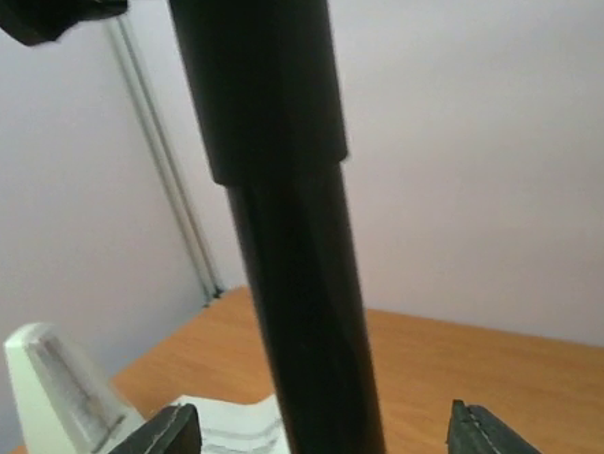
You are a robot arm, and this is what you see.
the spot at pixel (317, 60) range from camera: 3.0in
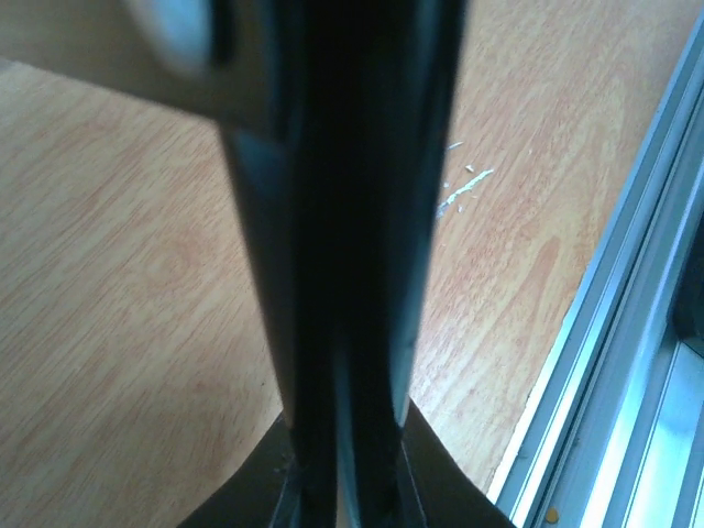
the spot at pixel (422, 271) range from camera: 6.7in
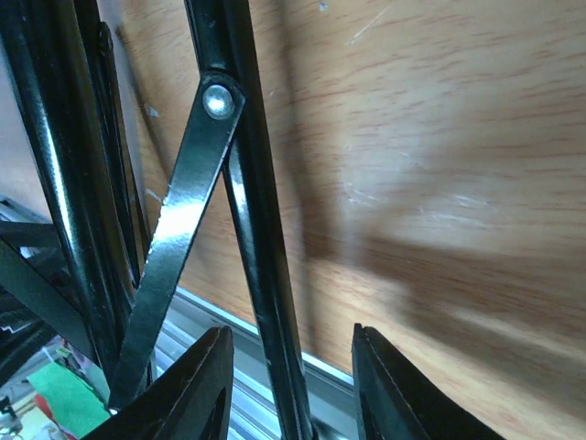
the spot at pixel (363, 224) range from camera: 3.8in
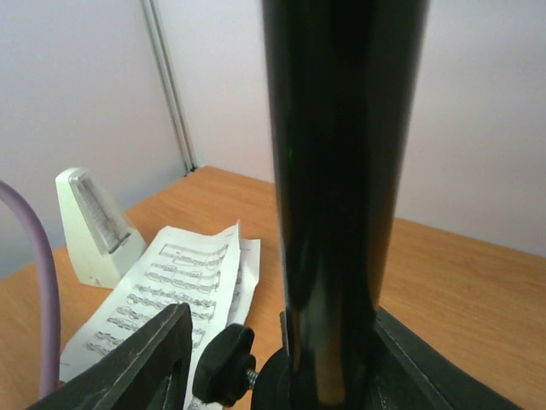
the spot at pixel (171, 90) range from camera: 34.0in
